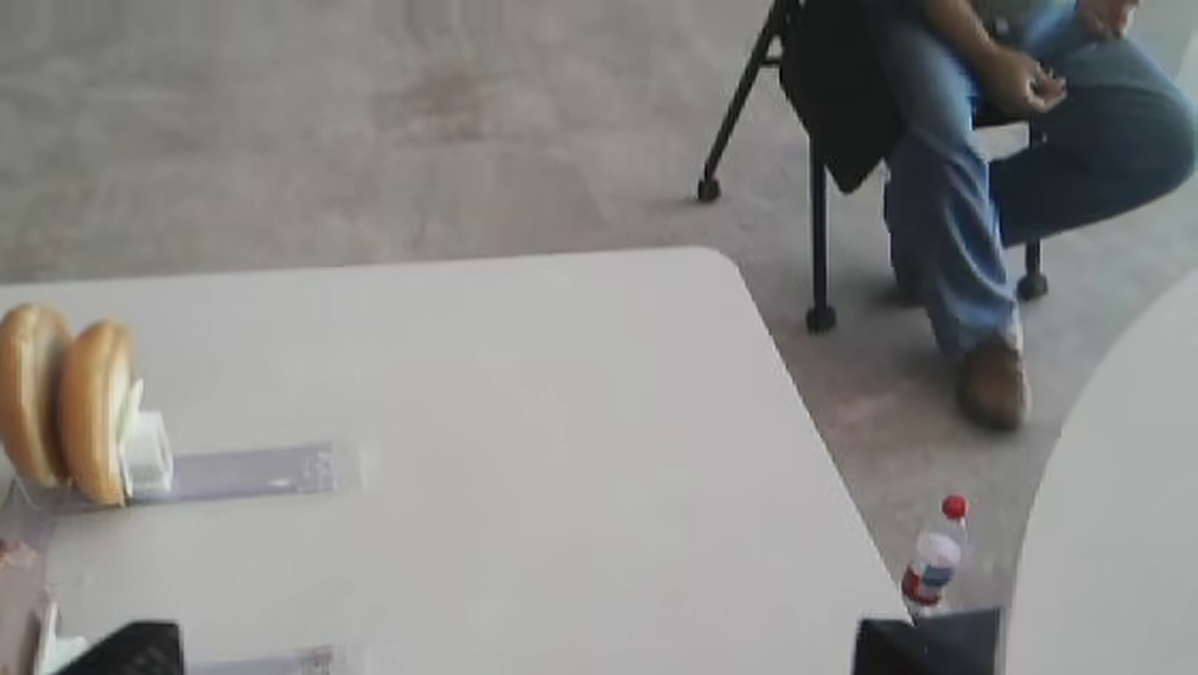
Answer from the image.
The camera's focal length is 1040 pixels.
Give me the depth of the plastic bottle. About 1546mm.
